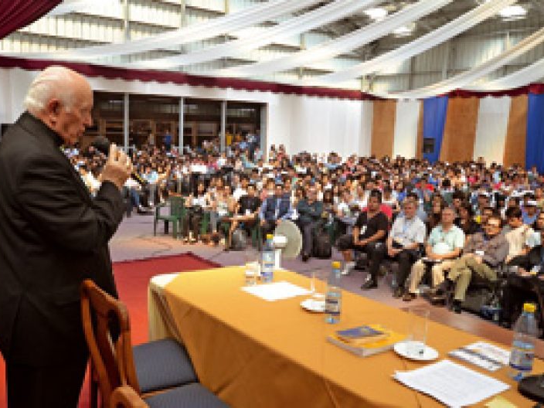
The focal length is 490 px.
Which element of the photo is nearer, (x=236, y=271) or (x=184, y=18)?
(x=236, y=271)

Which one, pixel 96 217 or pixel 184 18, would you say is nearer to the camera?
pixel 96 217

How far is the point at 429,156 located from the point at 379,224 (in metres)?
11.7

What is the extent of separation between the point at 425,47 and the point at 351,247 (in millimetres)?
5204

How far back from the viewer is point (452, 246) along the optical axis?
5.06 meters

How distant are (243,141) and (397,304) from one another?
1172 centimetres

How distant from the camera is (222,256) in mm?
6715

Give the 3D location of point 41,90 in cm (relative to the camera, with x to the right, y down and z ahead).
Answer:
(-71, -35, 151)

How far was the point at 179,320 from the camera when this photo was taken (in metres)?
2.53

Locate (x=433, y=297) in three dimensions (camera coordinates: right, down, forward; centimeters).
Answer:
(161, 94, 487)

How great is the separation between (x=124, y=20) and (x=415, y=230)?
1150cm

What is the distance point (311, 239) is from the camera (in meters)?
6.76

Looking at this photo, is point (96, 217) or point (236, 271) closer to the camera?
point (96, 217)

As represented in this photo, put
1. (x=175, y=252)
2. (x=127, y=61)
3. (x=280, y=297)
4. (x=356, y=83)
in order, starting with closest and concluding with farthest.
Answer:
(x=280, y=297), (x=175, y=252), (x=127, y=61), (x=356, y=83)

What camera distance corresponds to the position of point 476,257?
469 centimetres

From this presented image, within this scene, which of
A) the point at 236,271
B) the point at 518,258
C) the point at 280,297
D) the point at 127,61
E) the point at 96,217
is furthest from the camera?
the point at 127,61

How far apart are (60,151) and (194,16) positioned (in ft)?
47.5

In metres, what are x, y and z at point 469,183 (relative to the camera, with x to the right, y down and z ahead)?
(4.08, -0.42, 10.08)

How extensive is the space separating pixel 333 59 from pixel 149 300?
1678 centimetres

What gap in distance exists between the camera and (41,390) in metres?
1.57

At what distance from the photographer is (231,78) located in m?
14.1

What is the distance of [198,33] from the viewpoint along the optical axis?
8.07m

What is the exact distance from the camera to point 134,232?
27.0 feet
